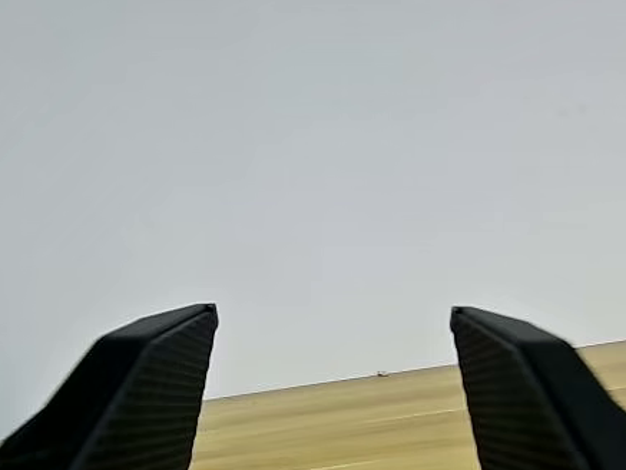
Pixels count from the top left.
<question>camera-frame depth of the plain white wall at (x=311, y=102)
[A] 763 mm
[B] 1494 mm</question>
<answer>A</answer>
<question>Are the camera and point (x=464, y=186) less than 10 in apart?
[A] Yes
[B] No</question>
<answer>B</answer>
